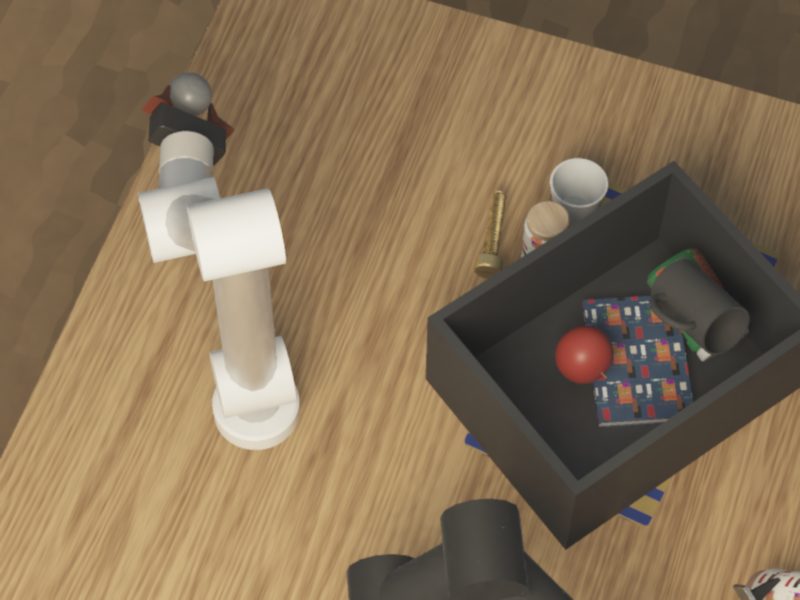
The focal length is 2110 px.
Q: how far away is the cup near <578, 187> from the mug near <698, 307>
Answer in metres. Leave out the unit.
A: 0.34
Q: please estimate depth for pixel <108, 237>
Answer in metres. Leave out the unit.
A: 2.90
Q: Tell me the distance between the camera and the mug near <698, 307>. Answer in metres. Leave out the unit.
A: 2.64
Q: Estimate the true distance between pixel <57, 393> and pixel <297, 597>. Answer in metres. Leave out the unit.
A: 0.43
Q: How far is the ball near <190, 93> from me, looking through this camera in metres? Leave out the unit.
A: 2.65
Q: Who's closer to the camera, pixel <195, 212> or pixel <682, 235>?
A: pixel <195, 212>
